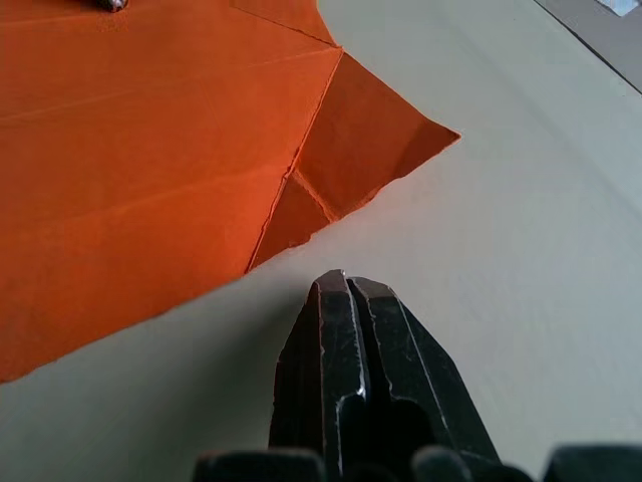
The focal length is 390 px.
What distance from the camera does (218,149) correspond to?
0.119 metres

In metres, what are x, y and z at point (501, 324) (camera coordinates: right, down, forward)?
(0.053, 0.025, 0.115)

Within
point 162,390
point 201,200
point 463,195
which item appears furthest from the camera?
point 463,195

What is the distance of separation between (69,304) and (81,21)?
0.336 ft

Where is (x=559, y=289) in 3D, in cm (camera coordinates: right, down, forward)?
(7.6, 1.6, 12.3)

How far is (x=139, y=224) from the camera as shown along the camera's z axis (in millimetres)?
103

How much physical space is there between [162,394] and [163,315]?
0.060 ft

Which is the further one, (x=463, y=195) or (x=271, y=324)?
(x=463, y=195)

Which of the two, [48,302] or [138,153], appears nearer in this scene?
[48,302]

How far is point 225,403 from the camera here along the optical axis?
0.299 feet

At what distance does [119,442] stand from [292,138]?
93 mm

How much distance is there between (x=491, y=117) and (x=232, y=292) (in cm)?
11.7

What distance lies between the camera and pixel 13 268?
3.64 inches

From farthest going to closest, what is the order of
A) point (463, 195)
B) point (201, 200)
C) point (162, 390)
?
point (463, 195) > point (201, 200) > point (162, 390)

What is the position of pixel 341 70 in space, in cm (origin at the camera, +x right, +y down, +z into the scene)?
(0.8, -6.1, 14.3)

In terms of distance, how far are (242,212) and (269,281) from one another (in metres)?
0.021

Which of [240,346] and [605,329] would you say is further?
[605,329]

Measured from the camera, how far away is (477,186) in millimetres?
133

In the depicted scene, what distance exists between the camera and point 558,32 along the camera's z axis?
18.6 cm

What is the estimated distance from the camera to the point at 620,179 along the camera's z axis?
0.151 metres

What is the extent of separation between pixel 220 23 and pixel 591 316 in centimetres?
16.3

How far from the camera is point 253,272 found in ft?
0.343

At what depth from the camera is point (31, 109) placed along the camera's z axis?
0.114m
